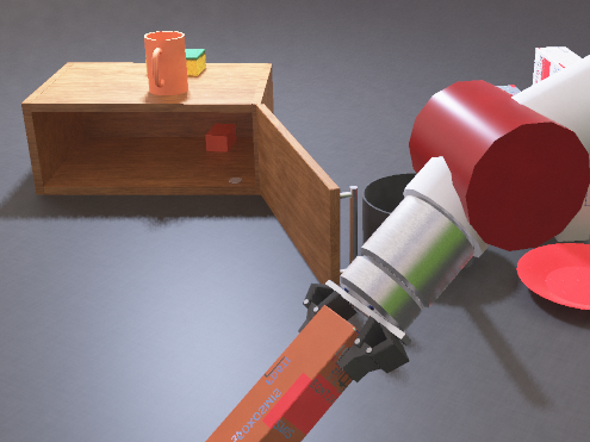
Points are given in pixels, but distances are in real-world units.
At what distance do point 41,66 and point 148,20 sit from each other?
597mm

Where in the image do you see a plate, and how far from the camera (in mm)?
[588, 276], 1196 mm

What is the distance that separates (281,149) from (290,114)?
0.61 meters

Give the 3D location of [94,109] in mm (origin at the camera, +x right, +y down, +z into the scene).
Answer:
(-338, -190, 1450)

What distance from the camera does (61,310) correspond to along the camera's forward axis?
3.829 feet

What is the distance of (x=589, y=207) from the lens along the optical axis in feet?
4.21

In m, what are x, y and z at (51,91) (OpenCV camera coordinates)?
(-0.428, -0.230, 1.516)

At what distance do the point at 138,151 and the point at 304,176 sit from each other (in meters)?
0.57

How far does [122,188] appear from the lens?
1.51 m

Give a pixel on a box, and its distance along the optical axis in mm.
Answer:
[221,137], 1645 mm

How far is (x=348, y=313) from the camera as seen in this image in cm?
68.9

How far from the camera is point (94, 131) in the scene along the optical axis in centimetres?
174.7

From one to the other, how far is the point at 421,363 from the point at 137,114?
3.060ft

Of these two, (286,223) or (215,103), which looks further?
(215,103)

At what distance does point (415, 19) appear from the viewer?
9.216 ft

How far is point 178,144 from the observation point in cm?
170.1

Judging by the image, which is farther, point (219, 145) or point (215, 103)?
point (219, 145)

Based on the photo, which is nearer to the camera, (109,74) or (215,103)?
(215,103)

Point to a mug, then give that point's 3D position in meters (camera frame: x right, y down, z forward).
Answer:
(166, 62), at (-0.220, -0.273, 1.457)

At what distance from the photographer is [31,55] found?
242.0 cm
